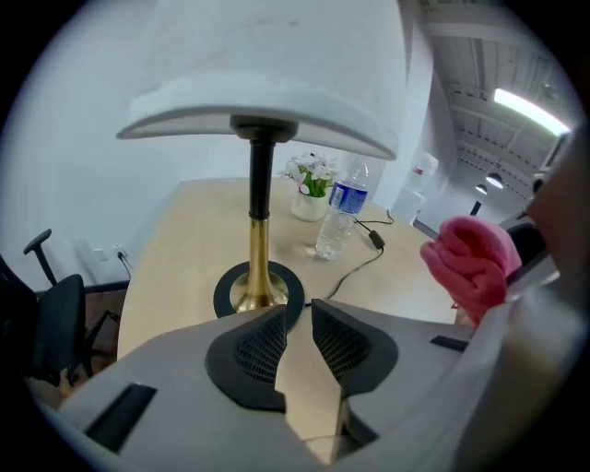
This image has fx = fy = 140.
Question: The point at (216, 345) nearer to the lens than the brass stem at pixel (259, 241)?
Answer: yep

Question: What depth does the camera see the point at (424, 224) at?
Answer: 307.6 cm

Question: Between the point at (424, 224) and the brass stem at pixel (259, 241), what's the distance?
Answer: 470.4 cm

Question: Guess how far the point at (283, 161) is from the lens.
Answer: 81.6 cm

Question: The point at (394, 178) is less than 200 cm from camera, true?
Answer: yep

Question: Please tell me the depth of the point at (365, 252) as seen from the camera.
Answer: 34.8 cm

